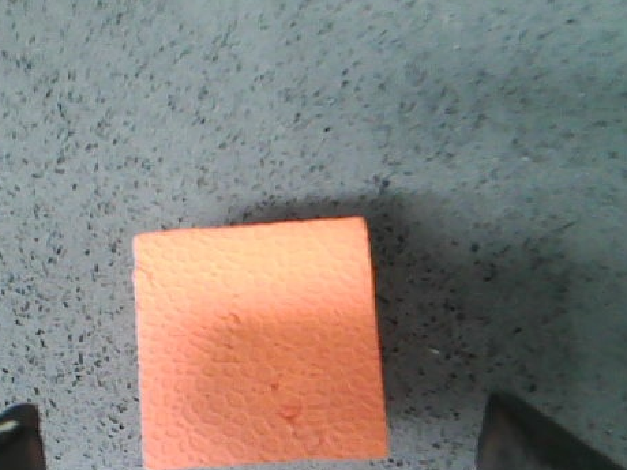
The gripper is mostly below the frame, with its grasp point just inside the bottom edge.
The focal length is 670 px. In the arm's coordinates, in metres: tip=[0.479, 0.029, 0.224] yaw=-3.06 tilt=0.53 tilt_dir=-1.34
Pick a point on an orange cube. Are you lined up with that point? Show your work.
Orange cube: at (261, 343)
Spot straight below the gripper: (293, 429)
Gap right in the image ≈ -0.007 m
Gap up in the image ≈ 0.021 m
Image right, in the arm's axes = (cos(yaw), sin(yaw)) = (cos(-3.06), sin(-3.06)) = (-0.997, -0.082)
Image up, in the arm's axes = (-sin(yaw), cos(yaw)) = (0.082, -0.997)
Move = gap right * image right + gap up * image up = -0.007 * (-0.997, -0.082) + 0.021 * (0.082, -0.997) = (0.009, -0.020) m
New position = tip + move = (0.479, 0.029) + (0.009, -0.020) = (0.488, 0.009) m
Distance to move = sqrt(0.009^2 + (-0.020)^2) = 0.022 m
Lined up (within 0.02 m)? 0.022 >= 0.02, so no
